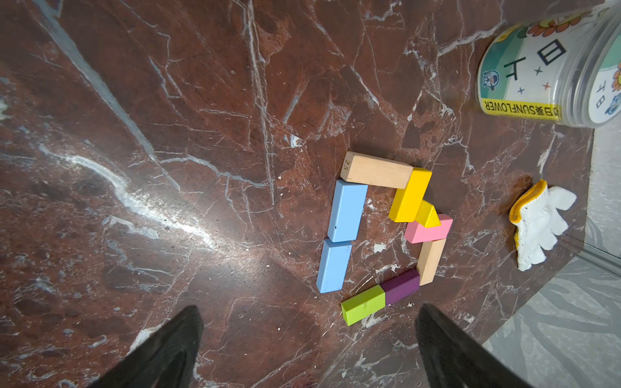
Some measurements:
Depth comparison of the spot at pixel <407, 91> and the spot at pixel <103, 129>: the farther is the spot at pixel <407, 91>.
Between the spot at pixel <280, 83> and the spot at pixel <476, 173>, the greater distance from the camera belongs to the spot at pixel <476, 173>.
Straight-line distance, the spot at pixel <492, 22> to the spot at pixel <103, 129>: 33.8 cm.
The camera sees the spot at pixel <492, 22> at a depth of 20.9 cm.
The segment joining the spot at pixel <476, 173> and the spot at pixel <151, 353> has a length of 35.8 cm.
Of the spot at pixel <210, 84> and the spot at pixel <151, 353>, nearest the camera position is the spot at pixel <151, 353>.
